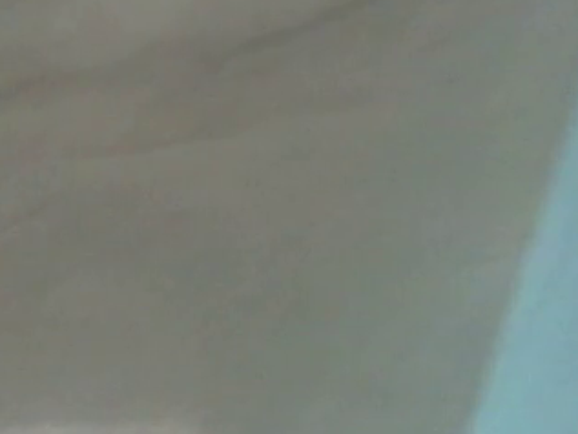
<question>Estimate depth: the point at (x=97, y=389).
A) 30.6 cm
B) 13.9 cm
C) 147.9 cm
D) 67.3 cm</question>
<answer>B) 13.9 cm</answer>
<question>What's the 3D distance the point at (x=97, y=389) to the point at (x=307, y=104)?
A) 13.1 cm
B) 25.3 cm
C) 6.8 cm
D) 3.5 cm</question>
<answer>C) 6.8 cm</answer>
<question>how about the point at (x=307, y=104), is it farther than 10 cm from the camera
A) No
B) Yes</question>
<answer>B) Yes</answer>
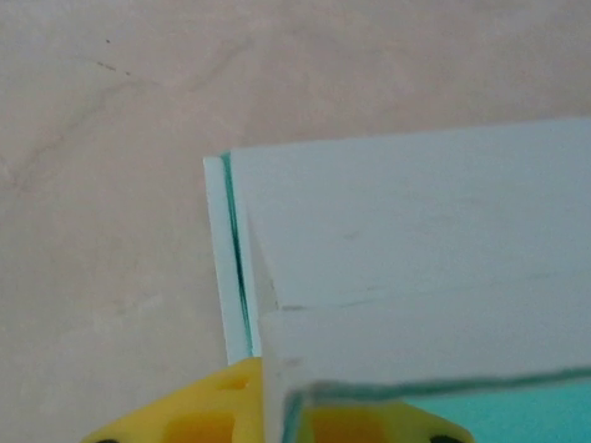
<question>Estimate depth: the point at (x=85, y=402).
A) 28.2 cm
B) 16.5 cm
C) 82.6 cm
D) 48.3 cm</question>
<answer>B) 16.5 cm</answer>
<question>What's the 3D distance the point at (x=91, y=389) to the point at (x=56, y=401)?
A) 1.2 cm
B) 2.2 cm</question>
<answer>A) 1.2 cm</answer>
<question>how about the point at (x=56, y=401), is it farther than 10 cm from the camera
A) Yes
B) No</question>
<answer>A) Yes</answer>
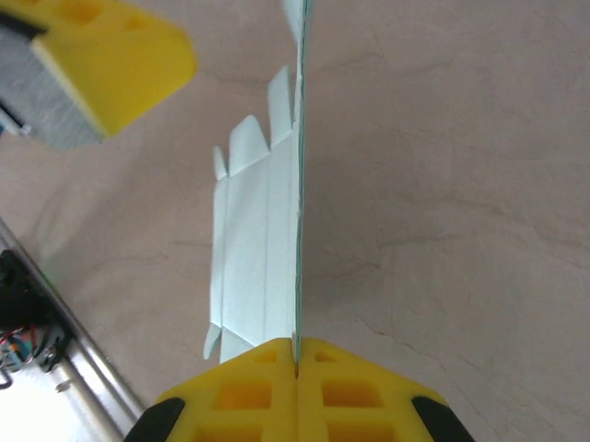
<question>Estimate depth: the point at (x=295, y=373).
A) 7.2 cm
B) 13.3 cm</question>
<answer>A) 7.2 cm</answer>
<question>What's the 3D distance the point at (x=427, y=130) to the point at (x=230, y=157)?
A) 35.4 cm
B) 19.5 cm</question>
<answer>B) 19.5 cm</answer>
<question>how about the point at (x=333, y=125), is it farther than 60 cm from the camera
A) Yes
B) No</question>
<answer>B) No</answer>
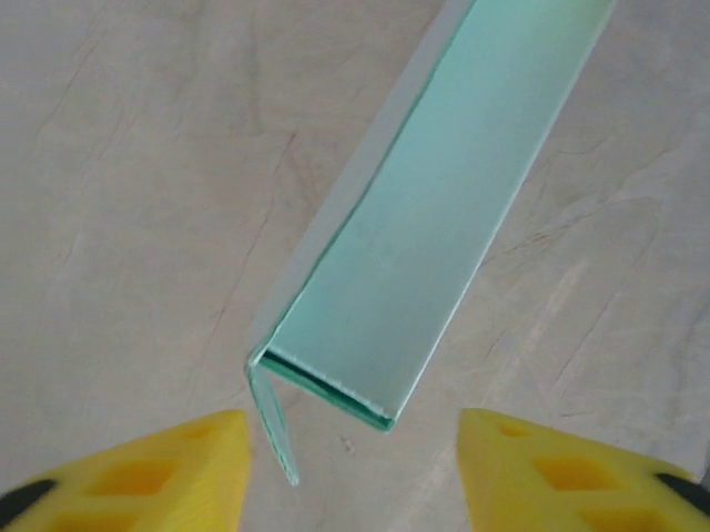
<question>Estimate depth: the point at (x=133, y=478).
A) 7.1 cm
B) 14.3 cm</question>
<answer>A) 7.1 cm</answer>
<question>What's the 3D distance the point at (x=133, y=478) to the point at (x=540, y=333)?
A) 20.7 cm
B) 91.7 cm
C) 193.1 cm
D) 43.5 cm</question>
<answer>A) 20.7 cm</answer>
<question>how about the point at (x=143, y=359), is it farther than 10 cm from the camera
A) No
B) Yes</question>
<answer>B) Yes</answer>
